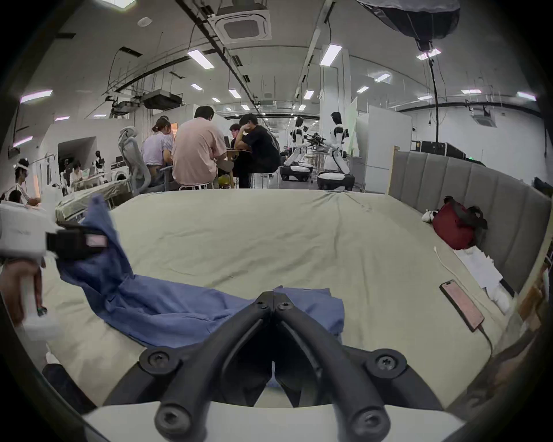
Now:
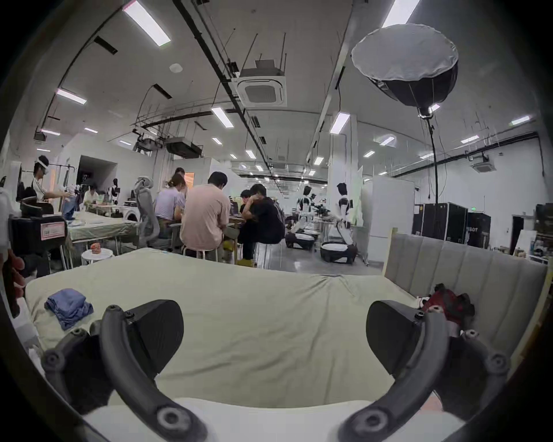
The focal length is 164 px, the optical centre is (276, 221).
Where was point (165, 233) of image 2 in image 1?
[157, 181]
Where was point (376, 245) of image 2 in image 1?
[374, 176]
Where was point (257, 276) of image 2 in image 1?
[260, 194]
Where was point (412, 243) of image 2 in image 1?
[416, 159]
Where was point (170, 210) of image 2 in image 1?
[159, 155]
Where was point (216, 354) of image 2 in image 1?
[227, 265]
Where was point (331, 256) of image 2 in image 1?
[329, 185]
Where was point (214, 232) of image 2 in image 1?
[209, 163]
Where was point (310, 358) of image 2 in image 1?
[337, 257]
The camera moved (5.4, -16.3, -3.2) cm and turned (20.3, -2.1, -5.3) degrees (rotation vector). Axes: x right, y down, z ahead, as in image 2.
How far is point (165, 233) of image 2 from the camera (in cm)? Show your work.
Match in image 1: (157, 181)
Lens distortion: too large to triangulate
Estimated depth ≈ 151.1 cm
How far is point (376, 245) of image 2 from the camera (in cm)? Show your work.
Match in image 1: (374, 176)
Lens distortion: too large to triangulate
Estimated depth ≈ 258.9 cm
